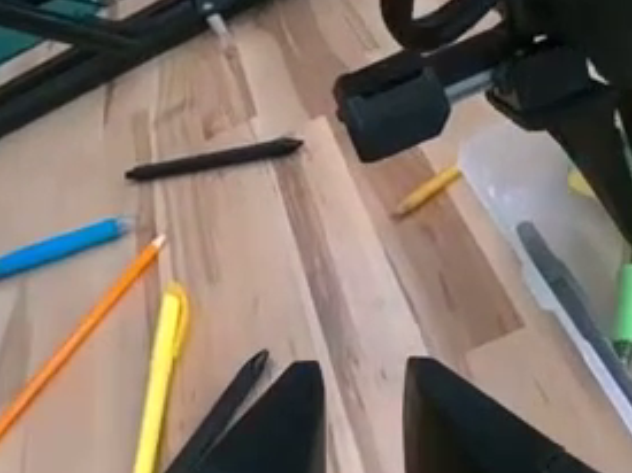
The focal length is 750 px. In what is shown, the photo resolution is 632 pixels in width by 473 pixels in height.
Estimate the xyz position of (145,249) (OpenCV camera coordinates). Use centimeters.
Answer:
(-11.2, 0.8, 48.1)

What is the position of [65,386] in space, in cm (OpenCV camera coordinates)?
(-14.4, 8.7, 41.8)

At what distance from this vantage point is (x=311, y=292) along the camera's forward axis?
0.394 m

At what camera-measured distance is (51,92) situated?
2.284ft

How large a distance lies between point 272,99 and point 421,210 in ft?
0.629

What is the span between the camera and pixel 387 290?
0.373 metres

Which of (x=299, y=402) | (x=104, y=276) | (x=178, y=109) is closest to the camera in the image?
(x=299, y=402)

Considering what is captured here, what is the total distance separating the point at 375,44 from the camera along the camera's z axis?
0.546m

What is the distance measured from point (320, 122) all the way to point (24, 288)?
23.4 centimetres

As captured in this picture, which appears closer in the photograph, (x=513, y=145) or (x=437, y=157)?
(x=513, y=145)

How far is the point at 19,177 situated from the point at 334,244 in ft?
1.134

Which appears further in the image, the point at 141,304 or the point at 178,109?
the point at 178,109

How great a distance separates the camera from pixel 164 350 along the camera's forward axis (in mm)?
394

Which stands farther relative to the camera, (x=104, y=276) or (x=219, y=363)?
(x=104, y=276)

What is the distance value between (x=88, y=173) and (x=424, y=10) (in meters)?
0.285

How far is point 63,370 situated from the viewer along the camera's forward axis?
429 millimetres

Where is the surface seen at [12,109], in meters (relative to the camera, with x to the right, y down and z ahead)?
(-0.291, -0.122, 0.700)

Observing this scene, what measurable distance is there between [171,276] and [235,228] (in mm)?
49

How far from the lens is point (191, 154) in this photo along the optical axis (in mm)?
541

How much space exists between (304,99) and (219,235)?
131mm

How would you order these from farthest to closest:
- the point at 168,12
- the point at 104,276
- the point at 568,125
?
the point at 168,12 → the point at 104,276 → the point at 568,125

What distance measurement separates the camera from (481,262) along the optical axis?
36.2cm

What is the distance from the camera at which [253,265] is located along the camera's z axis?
0.428m
